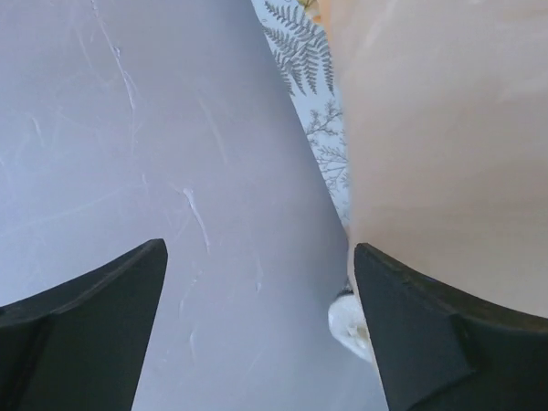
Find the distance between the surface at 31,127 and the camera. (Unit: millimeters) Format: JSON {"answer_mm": 225}
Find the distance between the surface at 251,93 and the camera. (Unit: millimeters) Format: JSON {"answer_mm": 358}
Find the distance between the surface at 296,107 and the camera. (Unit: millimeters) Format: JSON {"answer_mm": 369}
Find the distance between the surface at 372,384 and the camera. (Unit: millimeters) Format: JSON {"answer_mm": 481}
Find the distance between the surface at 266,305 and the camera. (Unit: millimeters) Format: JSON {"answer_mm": 357}
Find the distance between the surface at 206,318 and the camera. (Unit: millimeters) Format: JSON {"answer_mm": 308}
